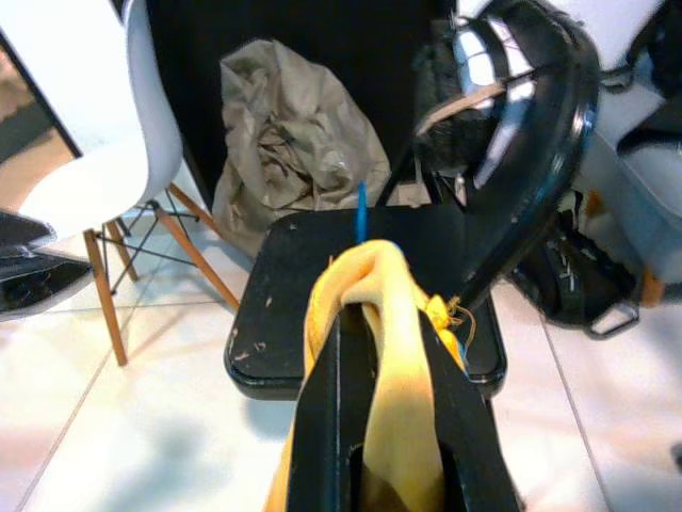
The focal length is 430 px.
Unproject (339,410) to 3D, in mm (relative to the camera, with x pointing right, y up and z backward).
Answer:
(0, -24, -65)

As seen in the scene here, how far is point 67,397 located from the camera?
1105mm

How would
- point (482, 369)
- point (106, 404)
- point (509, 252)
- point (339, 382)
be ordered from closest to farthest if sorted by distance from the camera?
point (339, 382) → point (509, 252) → point (482, 369) → point (106, 404)

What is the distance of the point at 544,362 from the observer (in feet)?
3.128

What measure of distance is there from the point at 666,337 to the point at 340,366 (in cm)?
112.8

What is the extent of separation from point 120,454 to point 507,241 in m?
0.963

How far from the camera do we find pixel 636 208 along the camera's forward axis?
0.928 m

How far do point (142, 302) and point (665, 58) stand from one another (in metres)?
1.425

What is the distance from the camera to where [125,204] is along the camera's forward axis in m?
0.840

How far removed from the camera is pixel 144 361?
3.716 ft

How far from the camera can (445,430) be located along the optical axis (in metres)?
0.064

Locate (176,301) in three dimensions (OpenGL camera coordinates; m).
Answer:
(-0.482, -0.147, -1.260)

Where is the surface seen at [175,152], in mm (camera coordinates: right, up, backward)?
(-343, 204, -892)

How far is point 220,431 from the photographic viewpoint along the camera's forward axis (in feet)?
3.109

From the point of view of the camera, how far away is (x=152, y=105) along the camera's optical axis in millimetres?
826

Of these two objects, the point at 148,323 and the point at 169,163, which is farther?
the point at 148,323

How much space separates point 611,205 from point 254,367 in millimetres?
926

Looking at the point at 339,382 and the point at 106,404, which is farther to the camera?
the point at 106,404

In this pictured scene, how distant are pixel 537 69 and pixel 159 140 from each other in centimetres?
69.3

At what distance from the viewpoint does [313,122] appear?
0.995 meters

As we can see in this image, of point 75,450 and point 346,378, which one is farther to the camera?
point 75,450

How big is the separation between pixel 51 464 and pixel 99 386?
0.190 metres

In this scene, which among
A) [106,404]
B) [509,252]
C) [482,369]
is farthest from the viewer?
[106,404]
